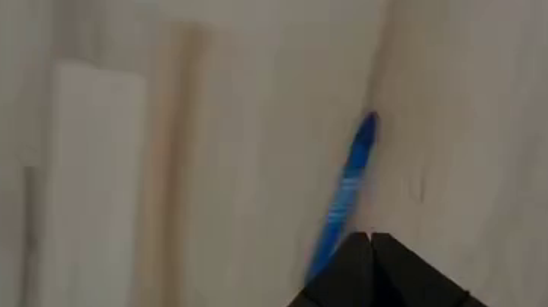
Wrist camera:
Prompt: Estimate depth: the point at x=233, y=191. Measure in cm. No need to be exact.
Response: ~22 cm

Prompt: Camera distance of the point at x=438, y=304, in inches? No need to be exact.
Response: ~3 in

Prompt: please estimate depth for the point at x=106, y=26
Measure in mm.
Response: ~212 mm

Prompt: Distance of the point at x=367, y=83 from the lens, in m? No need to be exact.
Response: ~0.20 m

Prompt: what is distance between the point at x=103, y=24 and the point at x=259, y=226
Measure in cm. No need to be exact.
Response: ~11 cm

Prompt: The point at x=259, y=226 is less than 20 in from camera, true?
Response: yes

